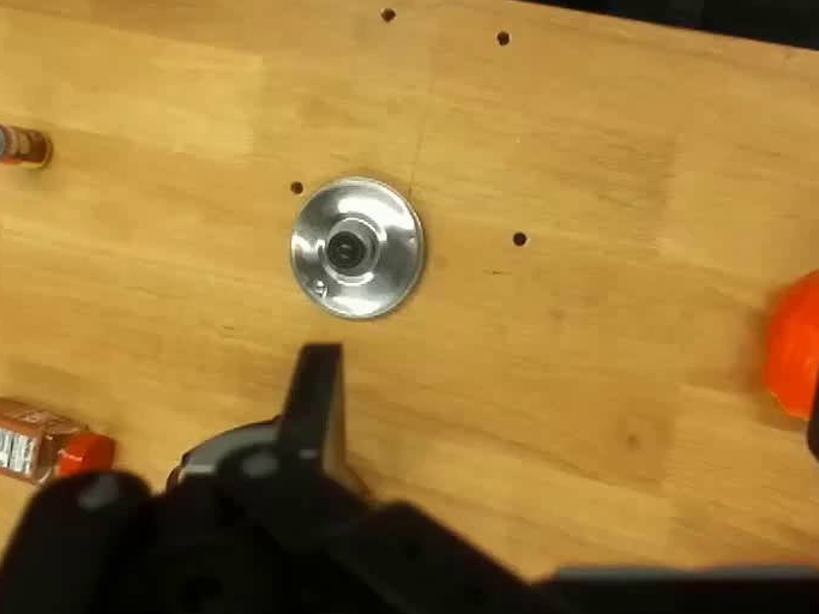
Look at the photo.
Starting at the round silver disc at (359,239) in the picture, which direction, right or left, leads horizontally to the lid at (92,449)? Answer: left
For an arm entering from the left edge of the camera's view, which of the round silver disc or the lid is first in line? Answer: the lid
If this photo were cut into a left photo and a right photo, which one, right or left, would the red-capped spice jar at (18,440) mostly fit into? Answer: left
